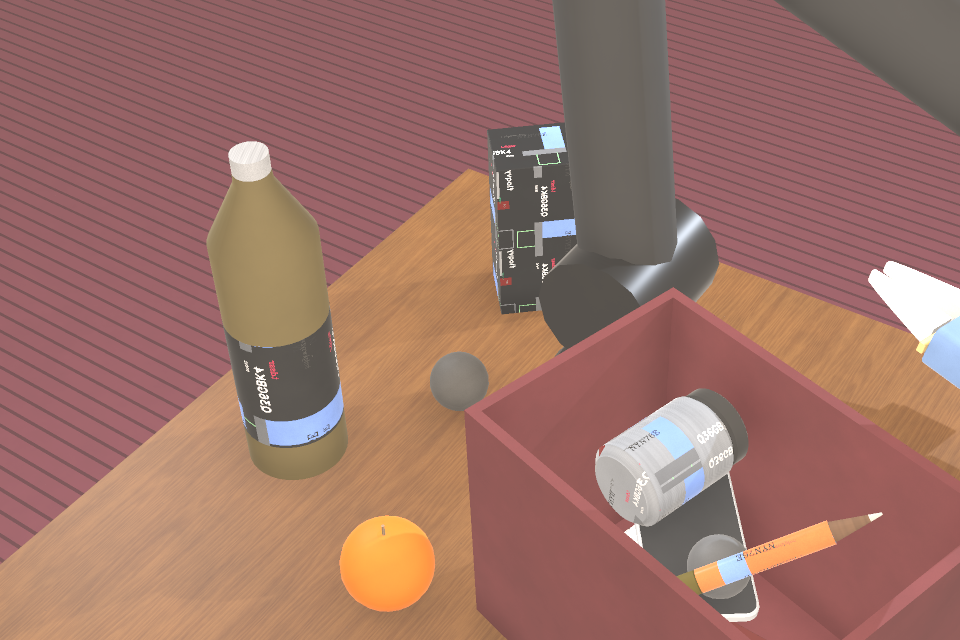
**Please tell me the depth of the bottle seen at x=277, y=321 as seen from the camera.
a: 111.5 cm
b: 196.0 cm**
a: 111.5 cm

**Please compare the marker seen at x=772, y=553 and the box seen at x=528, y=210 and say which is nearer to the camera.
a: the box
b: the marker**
b: the marker

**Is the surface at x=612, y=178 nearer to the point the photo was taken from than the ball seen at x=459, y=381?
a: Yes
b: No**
a: Yes

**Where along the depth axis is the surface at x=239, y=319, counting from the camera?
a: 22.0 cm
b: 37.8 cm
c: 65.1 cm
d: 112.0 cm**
d: 112.0 cm

